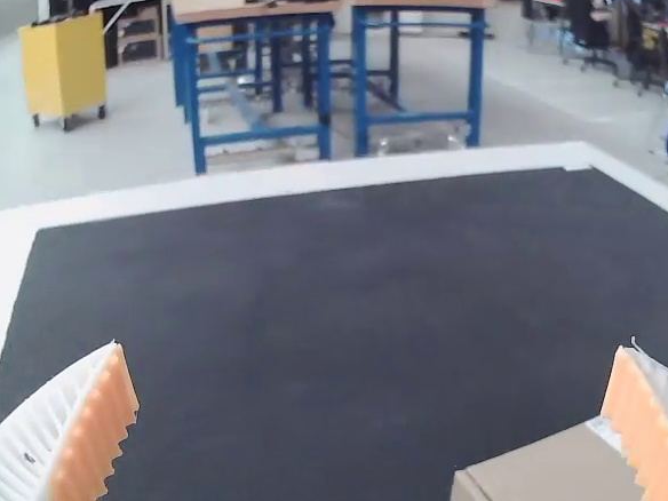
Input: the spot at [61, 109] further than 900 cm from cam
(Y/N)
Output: N
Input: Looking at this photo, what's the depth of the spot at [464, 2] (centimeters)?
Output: The depth is 308 cm.
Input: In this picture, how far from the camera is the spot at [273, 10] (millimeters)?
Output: The depth is 2838 mm.
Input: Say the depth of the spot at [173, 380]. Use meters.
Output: It's 0.57 m away.
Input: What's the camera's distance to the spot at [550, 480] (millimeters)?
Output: Maybe 327 mm.
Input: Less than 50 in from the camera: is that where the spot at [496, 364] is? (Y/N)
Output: Y
